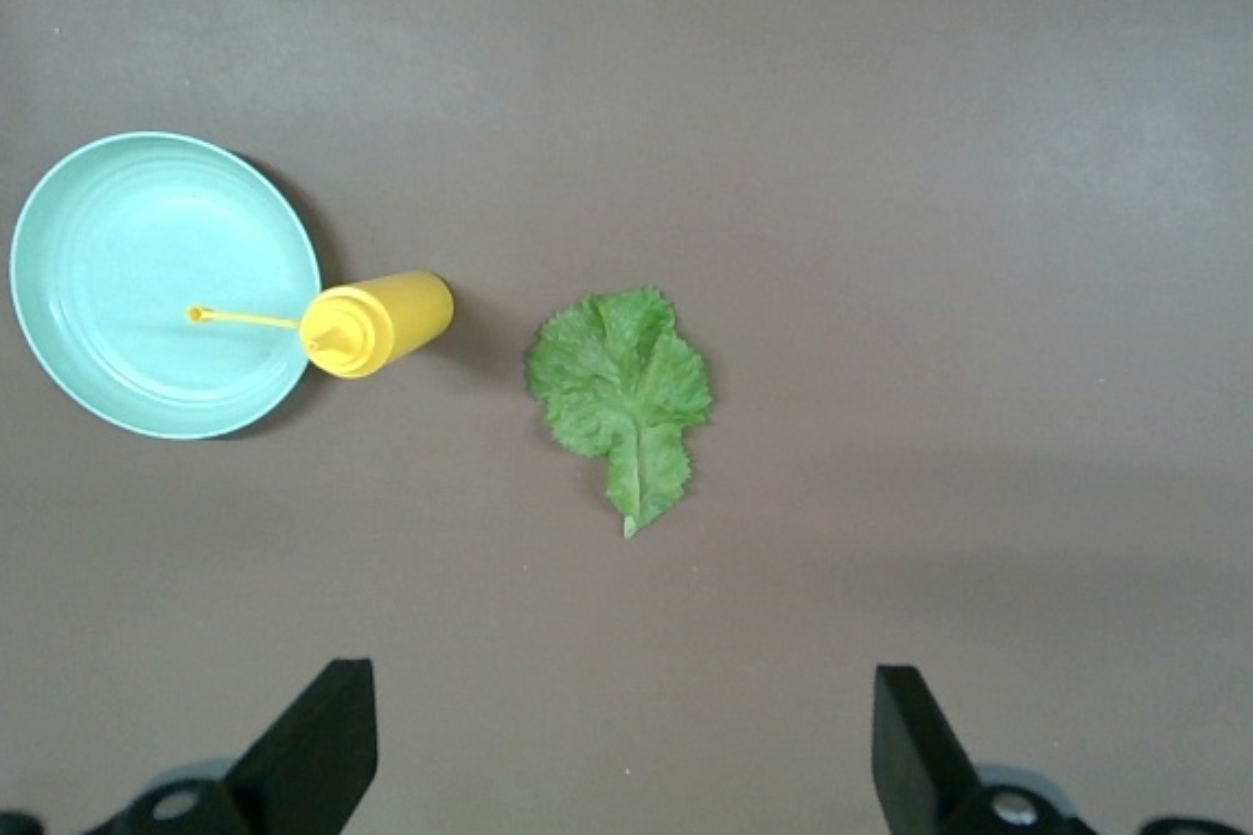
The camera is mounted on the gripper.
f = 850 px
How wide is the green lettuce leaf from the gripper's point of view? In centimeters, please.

11.1

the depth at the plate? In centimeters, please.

55.6

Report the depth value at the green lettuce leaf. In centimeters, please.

57.3

